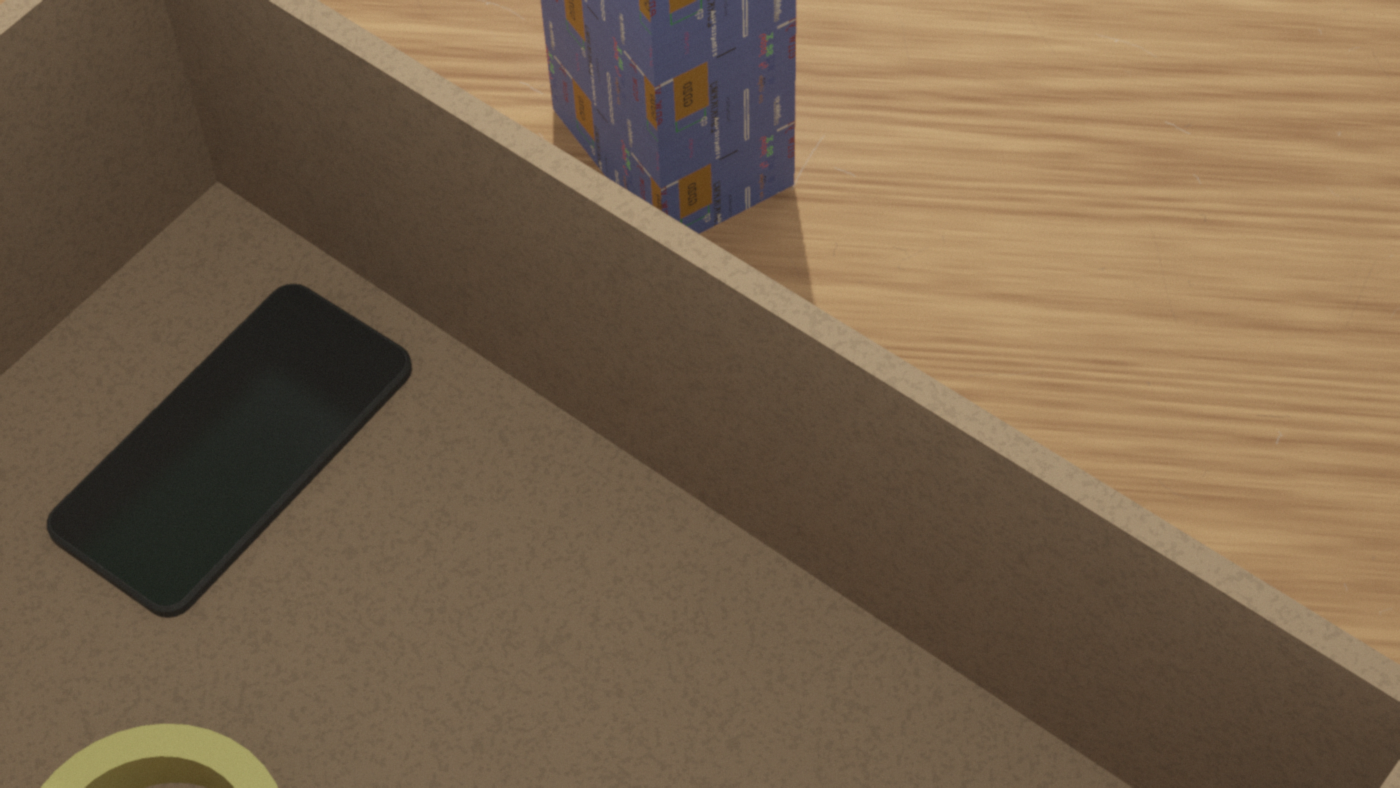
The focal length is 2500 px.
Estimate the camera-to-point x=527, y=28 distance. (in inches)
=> 46.8 inches
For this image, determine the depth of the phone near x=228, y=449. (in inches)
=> 41.2 inches
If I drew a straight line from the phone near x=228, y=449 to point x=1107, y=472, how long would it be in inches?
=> 14.5 inches
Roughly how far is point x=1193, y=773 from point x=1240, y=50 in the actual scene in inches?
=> 15.6 inches
